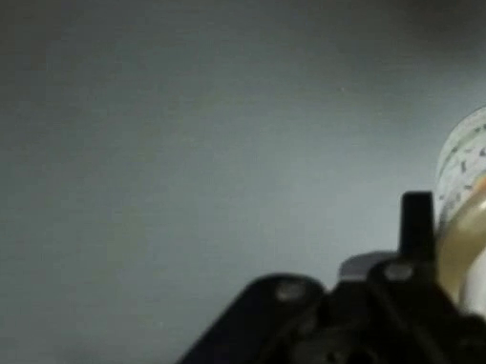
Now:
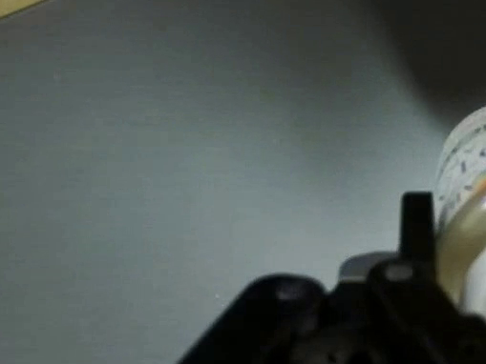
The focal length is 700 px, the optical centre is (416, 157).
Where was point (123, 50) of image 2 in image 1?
out of view
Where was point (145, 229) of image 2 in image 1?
[285, 37]
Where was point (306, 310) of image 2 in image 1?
on the gripper
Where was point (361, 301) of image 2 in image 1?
on the gripper
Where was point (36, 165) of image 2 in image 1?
out of view
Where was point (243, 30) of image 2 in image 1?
out of view
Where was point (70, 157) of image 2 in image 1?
out of view
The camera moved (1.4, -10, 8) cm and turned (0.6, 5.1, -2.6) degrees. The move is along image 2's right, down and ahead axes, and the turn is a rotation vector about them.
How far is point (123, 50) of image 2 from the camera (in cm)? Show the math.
Match in image 1: out of view, so can't triangulate
Estimated depth ≈ 29.8 cm
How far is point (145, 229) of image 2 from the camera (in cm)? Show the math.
Match in image 1: (285, 37)
Lens distortion: small
With the camera's turn undone = (285, 37) rotated by (-0.6, -5.1, 2.6) degrees = (225, 35)
Shift in y = 35 − 229 = -194 px
Pixels from centre = 35 − 157 = -122 px
Depth = (focal length × move down − pixels from centre × move ahead) ÷ shift = (700 × (-10) − (-122) × 8) ÷ (-194) = (-7000 − (-976)) ÷ (-194) = -6024 ÷ (-194) = 31.1 cm
